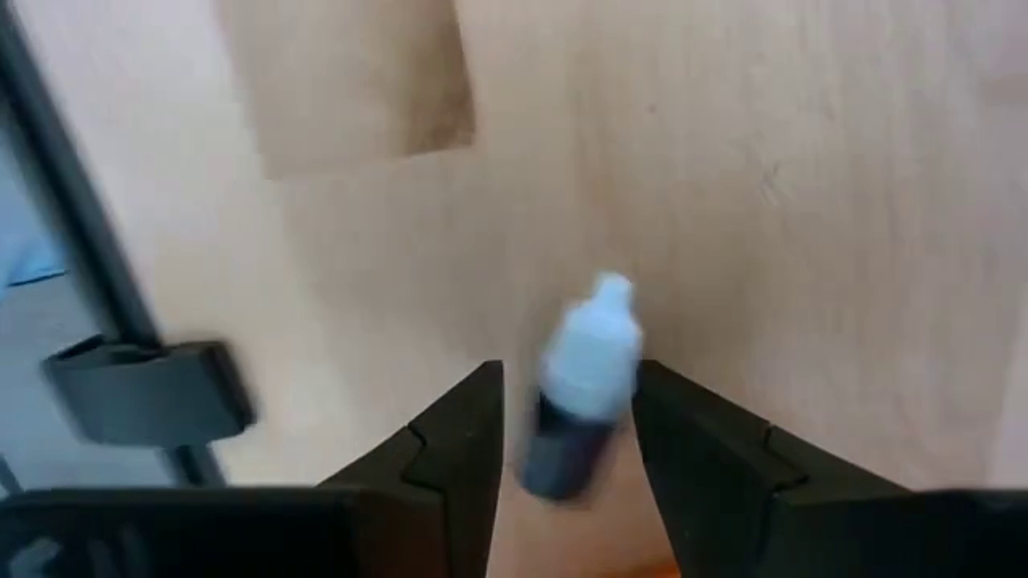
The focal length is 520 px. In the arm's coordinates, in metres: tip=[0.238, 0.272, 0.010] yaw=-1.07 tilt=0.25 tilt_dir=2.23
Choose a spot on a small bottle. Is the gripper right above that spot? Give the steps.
Small bottle: pixel (580, 386)
Going straight down, the gripper lands at: (565, 379)
Gap right in the image ≈ 0.004 m
Gap up in the image ≈ 0.000 m
Image right, in the arm's axes = (cos(yaw), sin(yaw)) = (cos(-1.07), sin(-1.07)) = (0.480, -0.877)
Image up, in the arm's axes = (-sin(yaw), cos(yaw)) = (0.877, 0.480)
Move = gap right × image right + gap up × image up = 0.004 × (0.480, -0.877) + 0.000 × (0.877, 0.480) = (0.002, -0.004) m
Goal = tip + move = (0.238, 0.272) + (0.002, -0.004) = (0.240, 0.268) m
Length of the move = √(0.002² + (-0.004)²) = 0.004 m
Lined up (within 0.02 m)? 0.004 < 0.02, so yes
